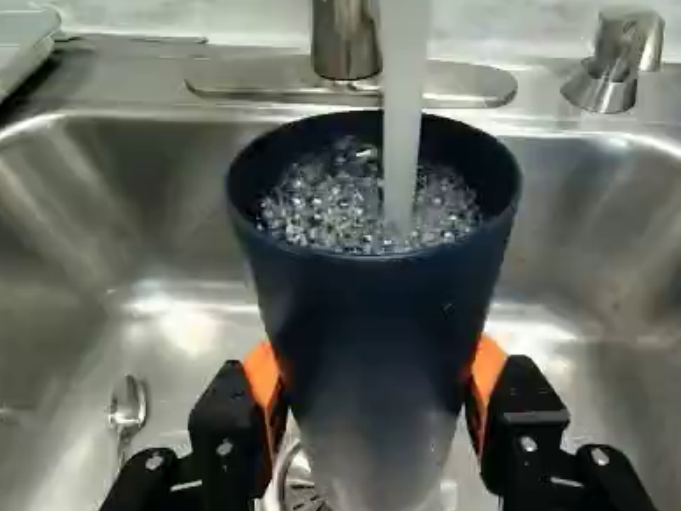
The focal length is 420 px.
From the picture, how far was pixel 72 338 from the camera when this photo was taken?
400 millimetres

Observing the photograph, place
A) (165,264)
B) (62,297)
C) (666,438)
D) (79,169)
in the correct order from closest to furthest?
1. (666,438)
2. (79,169)
3. (62,297)
4. (165,264)

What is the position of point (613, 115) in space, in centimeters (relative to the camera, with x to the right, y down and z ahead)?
(20.2, -10.4, 29.4)

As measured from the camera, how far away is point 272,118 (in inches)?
12.52

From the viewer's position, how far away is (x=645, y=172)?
28.0cm

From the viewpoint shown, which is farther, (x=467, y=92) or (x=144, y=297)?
(x=144, y=297)

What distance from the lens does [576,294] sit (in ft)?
1.20

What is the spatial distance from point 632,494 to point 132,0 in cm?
48.4

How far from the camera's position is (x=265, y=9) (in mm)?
375

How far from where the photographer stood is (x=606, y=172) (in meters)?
0.29

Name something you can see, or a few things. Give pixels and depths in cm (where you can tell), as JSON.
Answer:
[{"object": "sink", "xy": [58, 353], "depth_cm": 38.6}, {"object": "spoon-like utensil", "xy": [127, 406], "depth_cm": 39.0}, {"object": "dark blue cup", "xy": [371, 292]}]

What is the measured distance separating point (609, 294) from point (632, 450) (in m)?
0.13

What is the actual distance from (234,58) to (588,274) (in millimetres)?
359

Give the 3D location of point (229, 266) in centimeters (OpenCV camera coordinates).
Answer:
(-11.0, 1.2, 42.6)

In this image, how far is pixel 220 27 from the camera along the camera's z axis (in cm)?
39.1

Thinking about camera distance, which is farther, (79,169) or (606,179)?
(79,169)

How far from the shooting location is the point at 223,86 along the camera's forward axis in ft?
1.11

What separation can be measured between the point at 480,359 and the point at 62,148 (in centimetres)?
35.8
